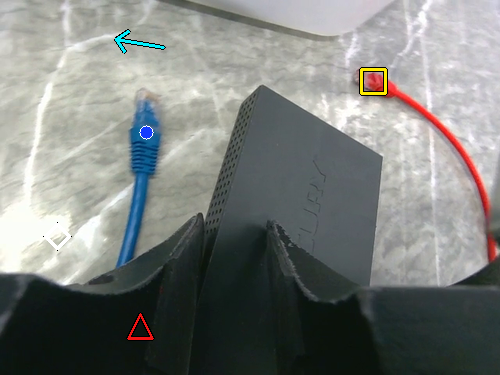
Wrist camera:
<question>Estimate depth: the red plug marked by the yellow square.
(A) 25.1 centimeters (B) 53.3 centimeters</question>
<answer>(A)</answer>
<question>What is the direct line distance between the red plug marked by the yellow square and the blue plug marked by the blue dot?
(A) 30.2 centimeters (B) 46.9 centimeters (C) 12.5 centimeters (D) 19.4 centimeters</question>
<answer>(D)</answer>
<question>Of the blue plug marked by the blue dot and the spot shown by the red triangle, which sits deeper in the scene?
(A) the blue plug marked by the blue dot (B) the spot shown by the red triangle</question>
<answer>(A)</answer>
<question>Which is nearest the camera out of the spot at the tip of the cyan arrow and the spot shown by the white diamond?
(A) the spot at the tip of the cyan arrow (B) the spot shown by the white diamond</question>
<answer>(B)</answer>
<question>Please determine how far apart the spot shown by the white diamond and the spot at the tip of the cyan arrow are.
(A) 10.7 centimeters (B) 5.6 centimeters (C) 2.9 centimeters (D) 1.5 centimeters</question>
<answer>(A)</answer>
